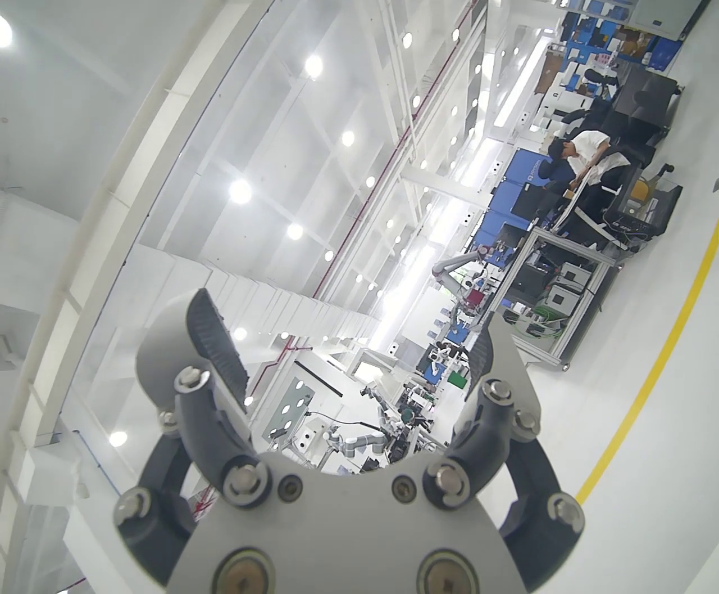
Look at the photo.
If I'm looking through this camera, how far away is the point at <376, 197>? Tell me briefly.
Somewhere near 6.83 meters.
